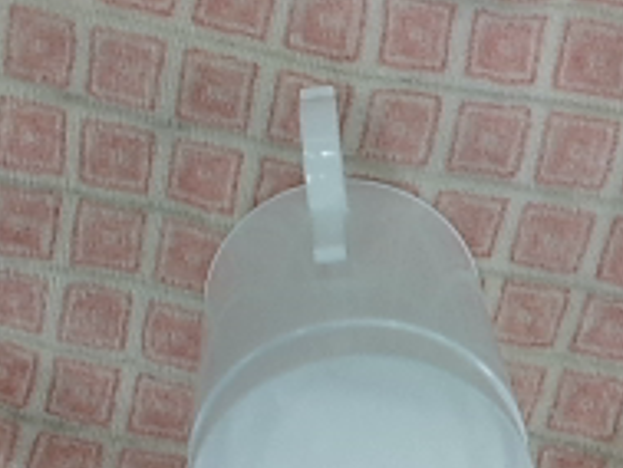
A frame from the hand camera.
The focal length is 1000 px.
From the viewpoint of this photo, the spot at (x=248, y=97) is 23.7 cm away.
A straight line from the spot at (x=258, y=209) to the spot at (x=304, y=41) would be 4.2 cm long.
The range from the camera to the spot at (x=304, y=41) is 23.6 cm.
In the depth comparison of the spot at (x=548, y=44) and the spot at (x=212, y=436), the closer one is the spot at (x=212, y=436).
From the viewpoint of this photo, the spot at (x=258, y=209) is 24.7 cm away.
Seen from the camera, the spot at (x=110, y=285) lies at a depth of 26.1 cm.
